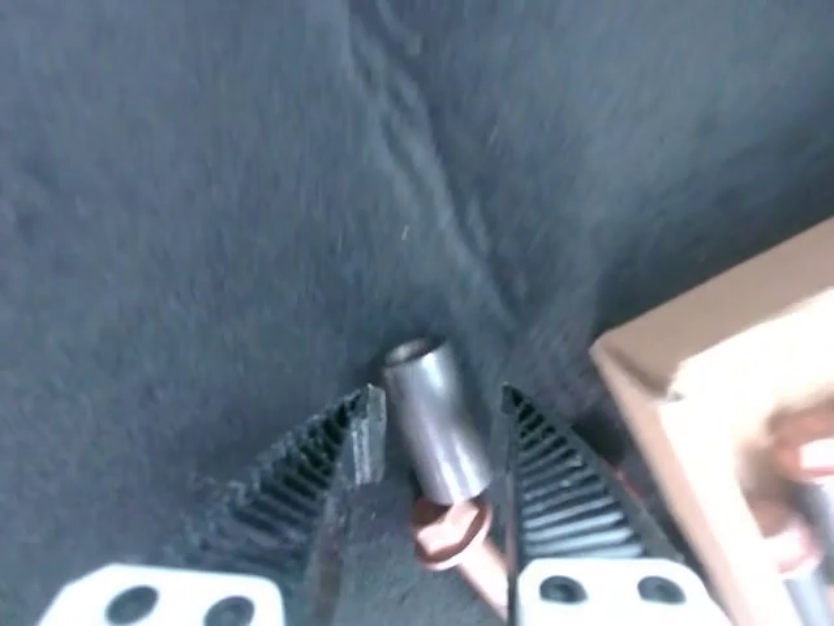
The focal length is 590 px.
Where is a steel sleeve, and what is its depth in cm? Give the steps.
Location: (437, 437)
Endpoints: (409, 342), (462, 502)
Size in pixels = √((462 − 409)² + (502 − 342)²) = 169 px
Actual size ≈ 3.9 cm
Distance = focal length × actual size ÷ size in pixels = 590 × 3.9 ÷ 169 = 13.6 cm
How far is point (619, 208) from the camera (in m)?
0.137
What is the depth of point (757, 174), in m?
0.137
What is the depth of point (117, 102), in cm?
12.3
